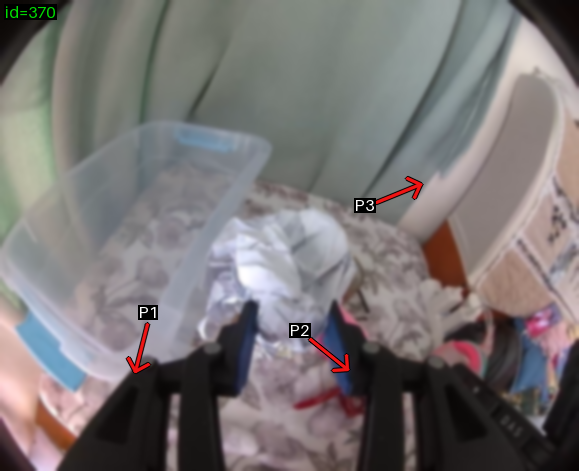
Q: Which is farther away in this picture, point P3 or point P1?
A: point P3
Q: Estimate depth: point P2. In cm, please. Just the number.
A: 7.0
